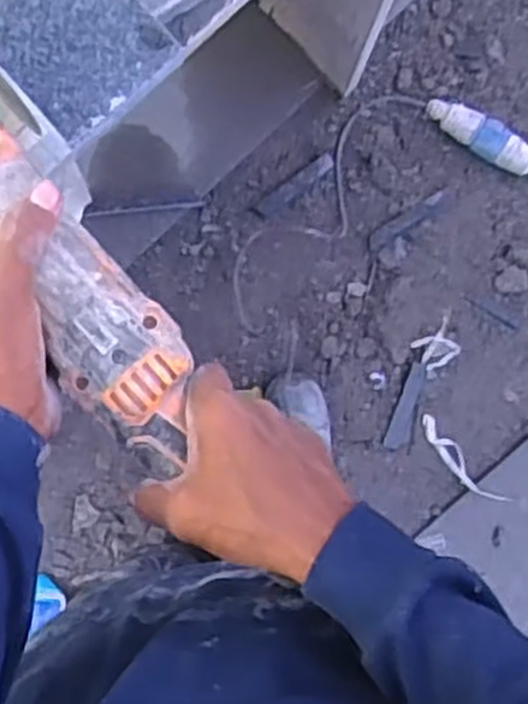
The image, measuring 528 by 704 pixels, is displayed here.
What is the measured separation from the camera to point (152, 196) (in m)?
1.311

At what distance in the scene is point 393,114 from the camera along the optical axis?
131.2cm

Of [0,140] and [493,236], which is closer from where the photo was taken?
[0,140]

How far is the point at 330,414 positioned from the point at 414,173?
1.233ft

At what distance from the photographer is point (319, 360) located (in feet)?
4.439

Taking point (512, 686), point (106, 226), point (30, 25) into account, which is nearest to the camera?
point (512, 686)

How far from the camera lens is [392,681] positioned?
1.287ft

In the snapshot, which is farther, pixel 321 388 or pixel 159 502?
pixel 321 388

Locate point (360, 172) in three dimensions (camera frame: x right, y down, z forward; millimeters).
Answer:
(141, -263, 1323)

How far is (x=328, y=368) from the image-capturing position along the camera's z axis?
1353mm

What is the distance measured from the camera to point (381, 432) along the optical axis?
53.20 inches

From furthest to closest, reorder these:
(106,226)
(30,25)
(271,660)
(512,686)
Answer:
(106,226) > (30,25) > (271,660) > (512,686)

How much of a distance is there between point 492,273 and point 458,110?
9.45 inches

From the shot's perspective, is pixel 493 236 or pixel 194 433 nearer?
pixel 194 433

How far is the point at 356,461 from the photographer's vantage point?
136.1cm

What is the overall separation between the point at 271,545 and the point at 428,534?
98.1cm

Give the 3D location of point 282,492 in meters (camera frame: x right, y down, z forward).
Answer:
(0.008, 0.066, 0.413)

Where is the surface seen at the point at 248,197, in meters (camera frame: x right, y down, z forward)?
(-0.024, -0.228, 1.320)

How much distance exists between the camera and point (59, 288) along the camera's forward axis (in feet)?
1.480

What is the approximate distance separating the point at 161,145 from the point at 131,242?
0.490ft

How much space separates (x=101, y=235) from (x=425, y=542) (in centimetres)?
67.2

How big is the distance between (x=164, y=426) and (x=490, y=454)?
0.957m

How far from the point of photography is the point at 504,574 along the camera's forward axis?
132.9 centimetres
